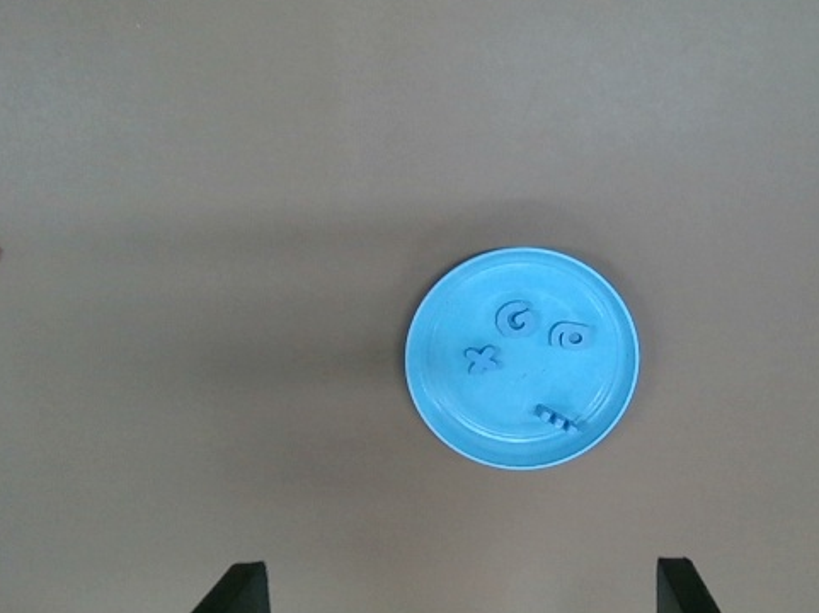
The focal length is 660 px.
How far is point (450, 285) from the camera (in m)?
0.546
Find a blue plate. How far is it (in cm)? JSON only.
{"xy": [526, 416], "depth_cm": 59.0}
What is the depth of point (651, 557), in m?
0.637
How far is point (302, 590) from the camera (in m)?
0.642
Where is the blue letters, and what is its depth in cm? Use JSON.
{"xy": [515, 319], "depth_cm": 56.3}
